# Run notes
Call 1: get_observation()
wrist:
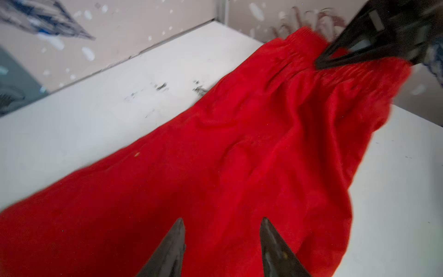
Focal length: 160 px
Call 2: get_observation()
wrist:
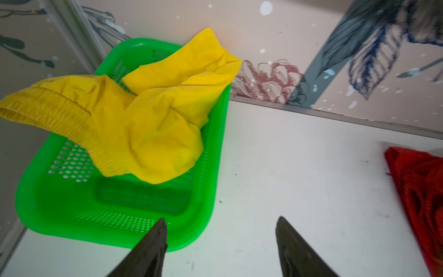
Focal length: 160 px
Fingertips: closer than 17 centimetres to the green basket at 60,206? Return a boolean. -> false
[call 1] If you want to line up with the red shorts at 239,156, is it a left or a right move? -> right
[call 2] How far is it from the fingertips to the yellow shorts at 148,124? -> 22.5 centimetres
